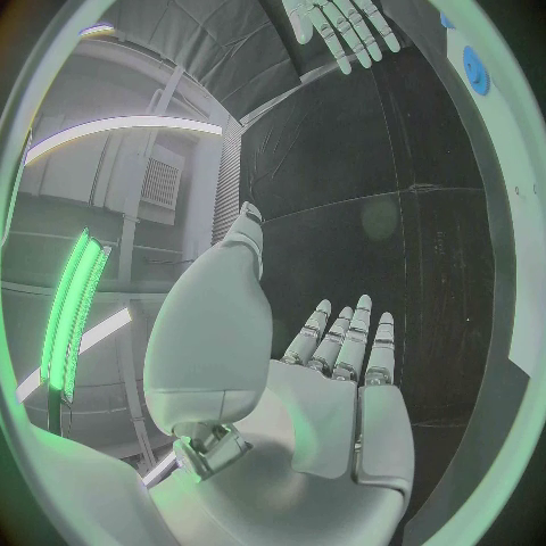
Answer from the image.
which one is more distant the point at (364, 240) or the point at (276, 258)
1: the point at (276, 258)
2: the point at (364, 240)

1: the point at (276, 258)

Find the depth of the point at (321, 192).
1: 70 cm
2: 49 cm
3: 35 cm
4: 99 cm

1: 70 cm

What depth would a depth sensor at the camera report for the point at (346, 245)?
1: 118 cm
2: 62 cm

2: 62 cm

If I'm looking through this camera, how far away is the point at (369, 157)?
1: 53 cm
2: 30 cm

1: 53 cm

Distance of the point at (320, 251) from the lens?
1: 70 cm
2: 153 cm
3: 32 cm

1: 70 cm

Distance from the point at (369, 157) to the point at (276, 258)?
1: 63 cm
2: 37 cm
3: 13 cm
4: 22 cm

1: 63 cm

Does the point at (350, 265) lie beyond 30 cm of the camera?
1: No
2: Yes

2: Yes

